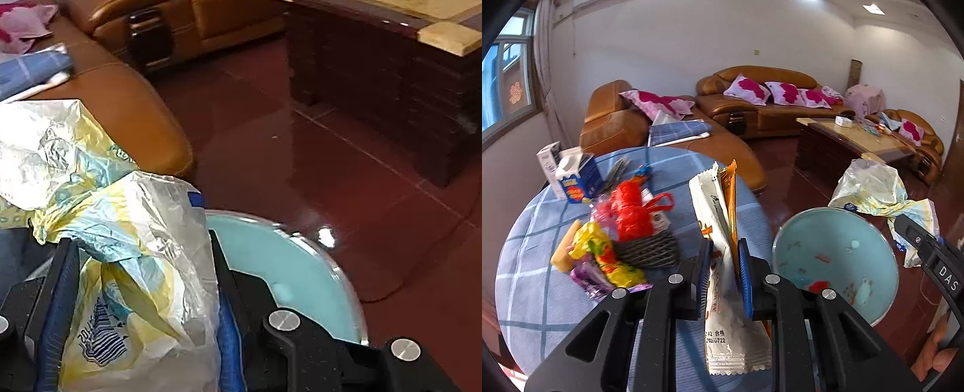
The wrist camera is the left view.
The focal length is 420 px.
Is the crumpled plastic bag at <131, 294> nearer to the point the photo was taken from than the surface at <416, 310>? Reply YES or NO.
YES
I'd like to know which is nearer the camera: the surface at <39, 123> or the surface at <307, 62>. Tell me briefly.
That would be the surface at <39, 123>.
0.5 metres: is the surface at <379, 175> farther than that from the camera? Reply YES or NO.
YES
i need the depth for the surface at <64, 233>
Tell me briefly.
About 0.109 metres from the camera.
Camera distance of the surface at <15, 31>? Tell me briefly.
Somewhere near 1.452 metres.
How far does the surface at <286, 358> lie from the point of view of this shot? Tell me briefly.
That's 0.078 metres.
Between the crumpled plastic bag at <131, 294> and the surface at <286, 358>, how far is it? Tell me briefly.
Estimated: 0.045 metres.
